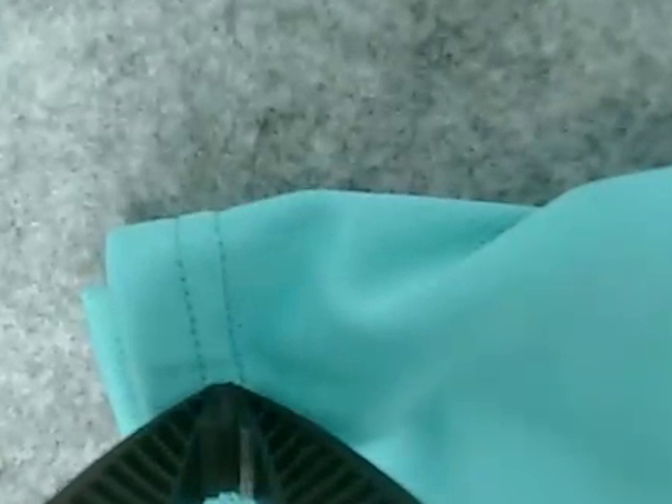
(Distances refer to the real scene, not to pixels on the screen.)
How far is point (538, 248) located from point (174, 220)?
5.9cm

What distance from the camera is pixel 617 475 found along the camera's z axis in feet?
0.387

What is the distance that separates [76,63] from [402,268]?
63mm

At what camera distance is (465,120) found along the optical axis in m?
0.118

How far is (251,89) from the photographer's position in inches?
4.54

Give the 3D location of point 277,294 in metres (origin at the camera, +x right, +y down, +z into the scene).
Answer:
(-0.010, 0.007, 0.114)

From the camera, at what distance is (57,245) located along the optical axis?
0.118 meters

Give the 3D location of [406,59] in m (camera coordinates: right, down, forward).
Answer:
(0.011, -0.031, 0.116)

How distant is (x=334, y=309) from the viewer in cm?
11.3

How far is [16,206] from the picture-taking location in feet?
0.381

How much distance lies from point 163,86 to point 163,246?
2.7 centimetres

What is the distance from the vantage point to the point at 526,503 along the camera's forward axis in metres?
0.119

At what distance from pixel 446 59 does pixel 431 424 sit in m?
0.060

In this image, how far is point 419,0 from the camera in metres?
0.115

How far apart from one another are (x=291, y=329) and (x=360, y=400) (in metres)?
0.017

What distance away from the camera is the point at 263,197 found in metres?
0.118

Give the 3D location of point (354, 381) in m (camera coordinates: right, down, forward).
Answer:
(0.003, 0.022, 0.116)

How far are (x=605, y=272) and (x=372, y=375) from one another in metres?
0.039
